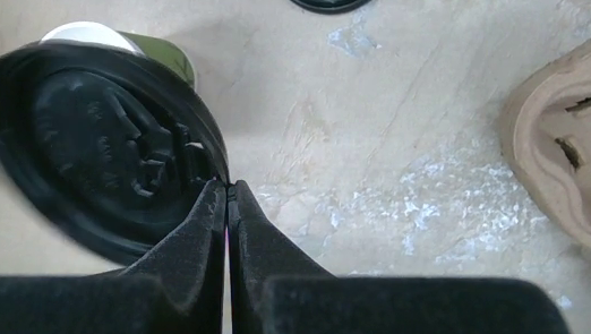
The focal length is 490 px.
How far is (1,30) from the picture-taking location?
39.4 cm

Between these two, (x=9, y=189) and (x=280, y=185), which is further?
(x=9, y=189)

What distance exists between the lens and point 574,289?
367 millimetres

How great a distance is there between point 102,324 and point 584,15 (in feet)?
1.190

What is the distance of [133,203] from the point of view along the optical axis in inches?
6.69

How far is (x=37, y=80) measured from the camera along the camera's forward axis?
14.8cm

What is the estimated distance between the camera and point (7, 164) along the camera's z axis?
0.540 feet

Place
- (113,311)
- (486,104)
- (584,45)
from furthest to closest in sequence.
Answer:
(486,104) → (584,45) → (113,311)

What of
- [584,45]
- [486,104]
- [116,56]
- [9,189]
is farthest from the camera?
[9,189]

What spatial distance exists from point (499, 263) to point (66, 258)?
14.34 inches

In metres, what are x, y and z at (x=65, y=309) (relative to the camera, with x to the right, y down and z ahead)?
(-0.015, 0.010, 0.032)

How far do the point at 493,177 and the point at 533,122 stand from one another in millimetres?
93

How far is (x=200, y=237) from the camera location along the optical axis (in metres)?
0.097

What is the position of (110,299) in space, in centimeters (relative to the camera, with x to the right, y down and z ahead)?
(-1.3, 0.9, 3.3)

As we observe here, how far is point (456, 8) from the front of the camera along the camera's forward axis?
0.333 metres

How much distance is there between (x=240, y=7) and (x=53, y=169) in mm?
226

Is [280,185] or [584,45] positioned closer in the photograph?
[584,45]

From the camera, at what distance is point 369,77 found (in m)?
0.354

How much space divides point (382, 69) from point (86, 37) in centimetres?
19.8

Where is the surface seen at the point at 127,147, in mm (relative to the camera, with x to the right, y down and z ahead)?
(-56, -6, 157)

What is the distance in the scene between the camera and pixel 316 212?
0.387 meters

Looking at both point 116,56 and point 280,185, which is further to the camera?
point 280,185

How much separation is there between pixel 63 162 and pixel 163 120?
0.049m
